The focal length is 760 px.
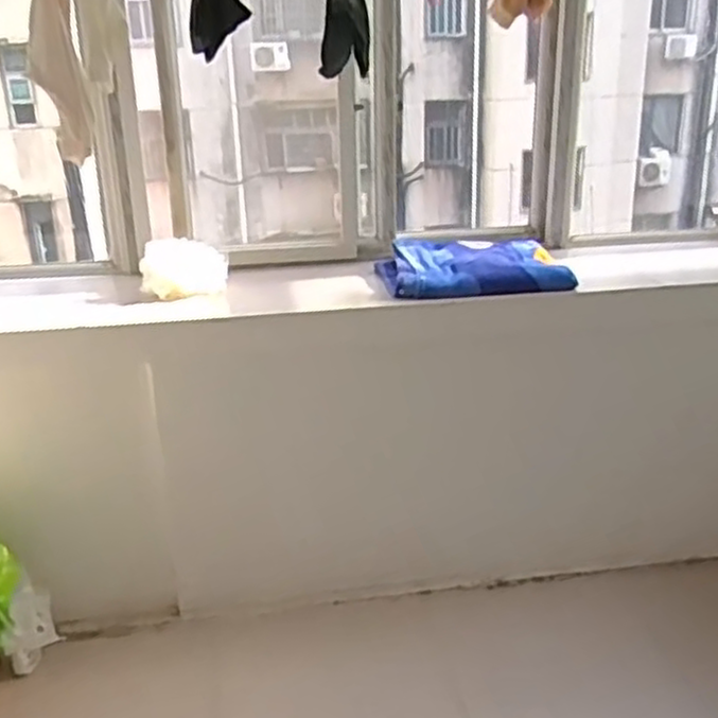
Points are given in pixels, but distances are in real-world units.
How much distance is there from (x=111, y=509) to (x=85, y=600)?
0.267 metres

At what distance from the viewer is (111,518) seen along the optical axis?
2.197 meters

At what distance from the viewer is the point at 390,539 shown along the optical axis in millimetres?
2313

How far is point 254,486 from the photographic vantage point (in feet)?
7.302

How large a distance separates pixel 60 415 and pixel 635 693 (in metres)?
1.840

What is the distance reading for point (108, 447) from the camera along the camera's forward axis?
2.164 m

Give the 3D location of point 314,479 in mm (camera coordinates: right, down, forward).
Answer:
(-131, 357, 2262)

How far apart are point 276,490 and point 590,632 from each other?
3.426ft

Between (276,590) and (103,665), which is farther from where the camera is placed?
(276,590)

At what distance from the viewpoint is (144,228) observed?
2248 mm

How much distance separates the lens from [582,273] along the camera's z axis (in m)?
2.645

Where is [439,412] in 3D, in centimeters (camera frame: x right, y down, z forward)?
(24.3, 15.9, 229.9)

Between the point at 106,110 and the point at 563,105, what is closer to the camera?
the point at 106,110

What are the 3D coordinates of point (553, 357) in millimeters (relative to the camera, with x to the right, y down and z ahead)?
(569, -3, 2237)

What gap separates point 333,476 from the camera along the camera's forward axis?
2.276 meters

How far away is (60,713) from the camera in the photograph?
1.849 meters

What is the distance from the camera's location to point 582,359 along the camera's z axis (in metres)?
2.221

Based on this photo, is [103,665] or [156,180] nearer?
[103,665]

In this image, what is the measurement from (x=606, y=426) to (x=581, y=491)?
0.716 ft

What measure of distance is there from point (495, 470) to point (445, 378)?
334 millimetres

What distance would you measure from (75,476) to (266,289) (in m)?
0.757
